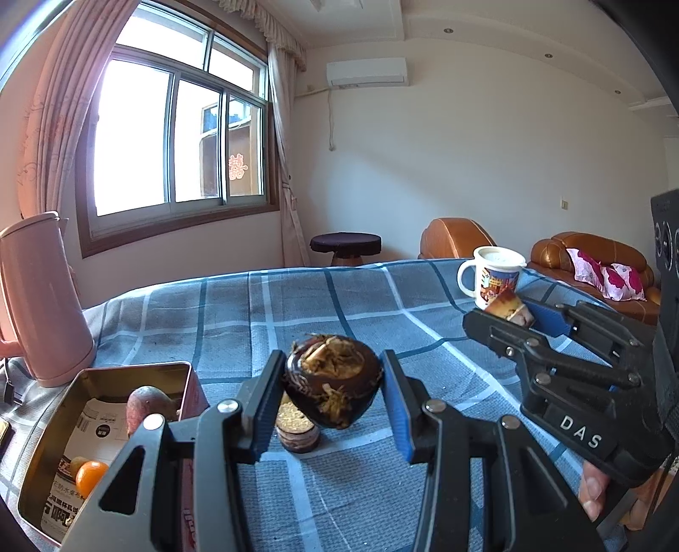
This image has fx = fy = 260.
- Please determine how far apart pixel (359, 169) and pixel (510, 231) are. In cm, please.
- 163.3 centimeters.
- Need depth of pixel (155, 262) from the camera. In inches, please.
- 42.9 inches.
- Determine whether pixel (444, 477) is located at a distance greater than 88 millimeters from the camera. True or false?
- False.
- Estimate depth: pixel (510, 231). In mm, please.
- 2087 millimeters.
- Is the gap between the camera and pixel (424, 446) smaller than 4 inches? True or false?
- True.
